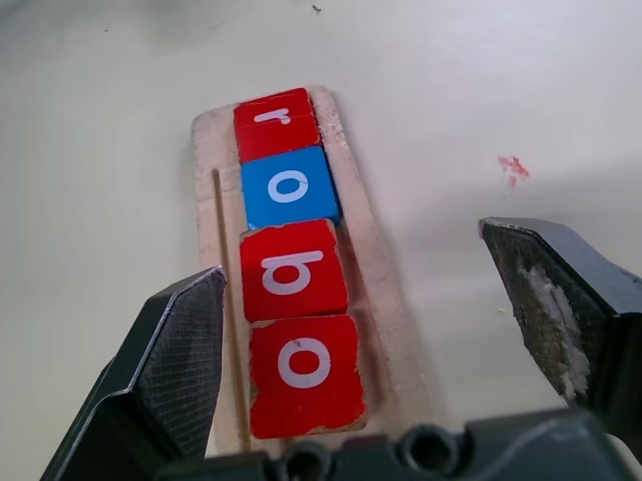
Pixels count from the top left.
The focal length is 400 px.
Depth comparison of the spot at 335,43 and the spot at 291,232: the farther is the spot at 335,43.
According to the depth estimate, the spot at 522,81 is 16.1 cm from the camera.
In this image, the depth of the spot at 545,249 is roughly 7.4 cm.
